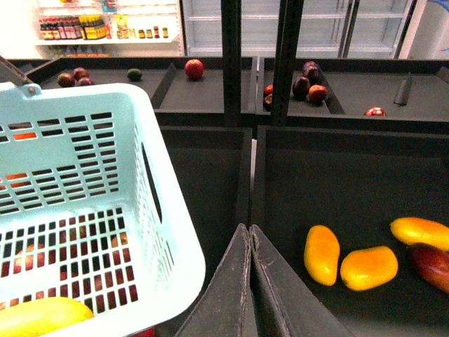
With respect to the gripper, is the basket handle located on the left or on the right?
A. right
B. left
B
Approach-axis distance from fingertips to the basket handle, please.
A. 0.110 m
B. 0.224 m
B
My hand camera: how far up or down to the basket handle from my aim, in meters?
up: 0.016 m
